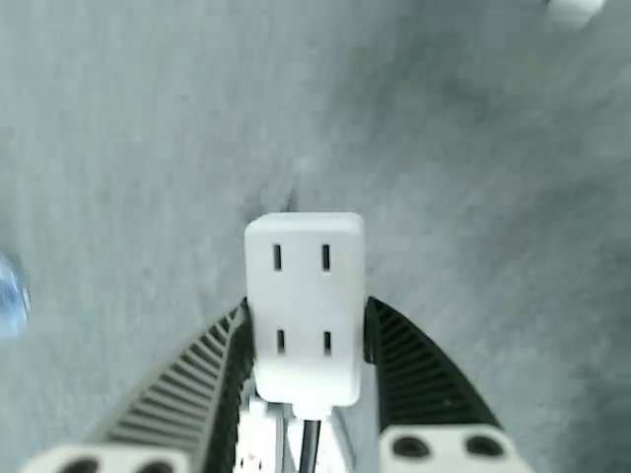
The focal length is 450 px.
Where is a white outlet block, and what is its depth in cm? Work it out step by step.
Position in the image: (304, 297)
Edge pixels: (303, 213), (309, 419)
Apparent span = √((309 - 303)² + (419 - 213)²) = 206 px
True span ≈ 5.9 cm
Distance = focal length × true span / apparent span = 450 × 5.9 / 206 = 12.9 cm
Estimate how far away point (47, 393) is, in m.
0.339
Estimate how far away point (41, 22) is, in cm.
27.4
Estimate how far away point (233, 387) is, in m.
0.099
